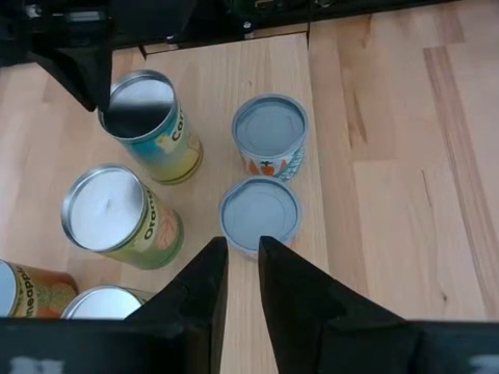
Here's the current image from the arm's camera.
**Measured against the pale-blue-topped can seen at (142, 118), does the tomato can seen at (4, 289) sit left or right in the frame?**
Left.

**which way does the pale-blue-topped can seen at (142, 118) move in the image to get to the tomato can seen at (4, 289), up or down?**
Down.

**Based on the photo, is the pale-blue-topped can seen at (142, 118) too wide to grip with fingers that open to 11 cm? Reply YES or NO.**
NO.

